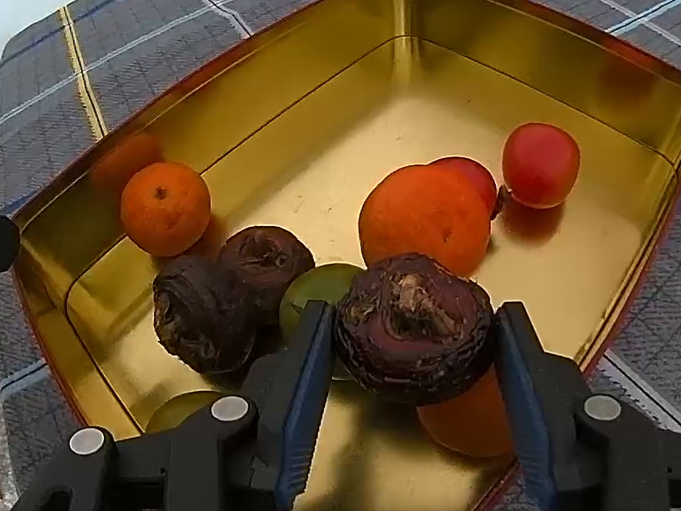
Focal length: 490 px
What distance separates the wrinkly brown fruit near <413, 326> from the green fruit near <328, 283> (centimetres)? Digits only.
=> 5.3
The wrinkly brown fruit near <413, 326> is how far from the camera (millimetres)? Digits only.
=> 104
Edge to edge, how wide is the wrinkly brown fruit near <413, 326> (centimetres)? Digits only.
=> 3.7
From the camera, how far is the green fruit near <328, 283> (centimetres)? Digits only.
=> 15.0
